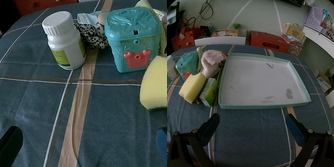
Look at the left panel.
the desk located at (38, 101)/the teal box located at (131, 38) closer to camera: The teal box
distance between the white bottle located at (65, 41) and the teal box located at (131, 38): 107 millimetres
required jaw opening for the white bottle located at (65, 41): 56 millimetres
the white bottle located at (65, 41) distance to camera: 246 millimetres
